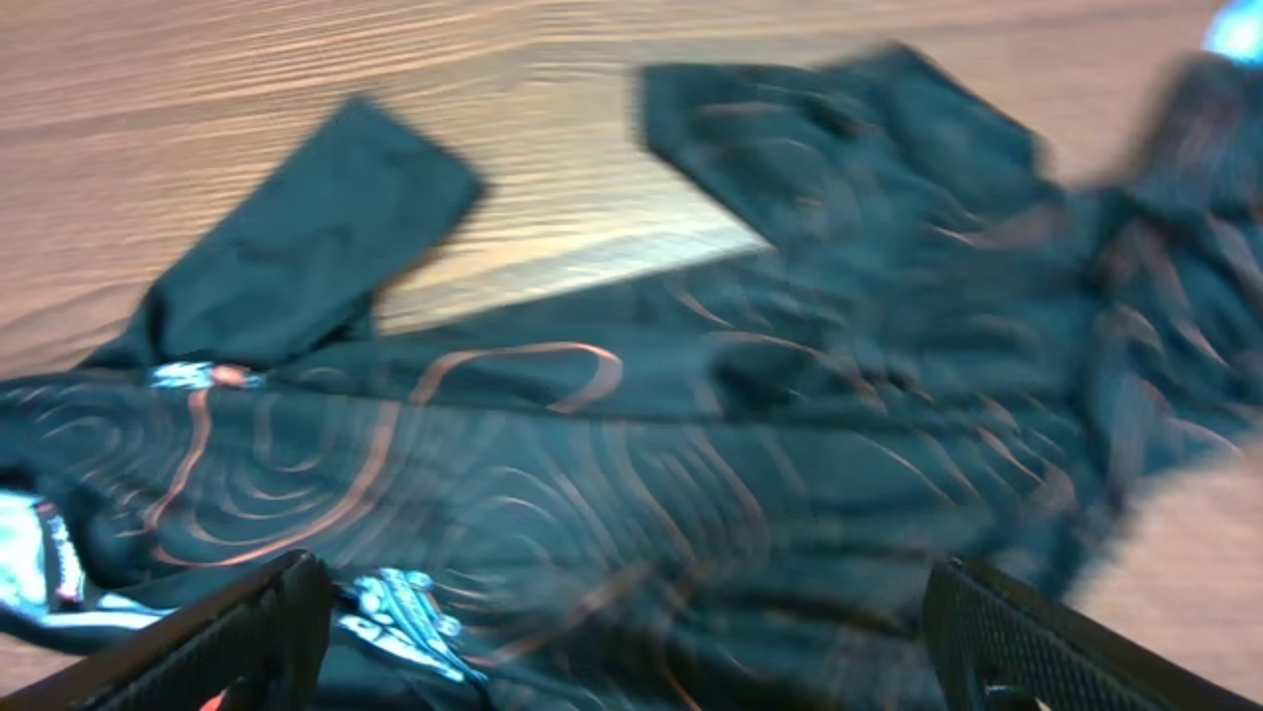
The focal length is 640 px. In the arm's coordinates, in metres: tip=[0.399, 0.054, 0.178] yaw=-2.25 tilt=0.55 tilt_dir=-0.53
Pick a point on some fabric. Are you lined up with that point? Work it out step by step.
Fabric: pixel (677, 457)
Spot straight below the gripper: (665, 484)
Offset right in the image ≈ 0.006 m
Offset up in the image ≈ 0.011 m
Image right, in the arm's axes = (cos(yaw), sin(yaw)) = (cos(-2.25), sin(-2.25)) = (-0.628, -0.778)
Image up, in the arm's axes = (-sin(yaw), cos(yaw)) = (0.778, -0.628)
Move = offset right · image right + offset up · image up = 0.006 · (-0.628, -0.778) + 0.011 · (0.778, -0.628) = (0.005, -0.012) m
Target = tip + move = (0.399, 0.054) + (0.005, -0.012) = (0.404, 0.042) m
Length of the move = √(0.005² + (-0.012)²) = 0.013 m
Lined up (within 0.02 m)? 0.013 < 0.02, so yes
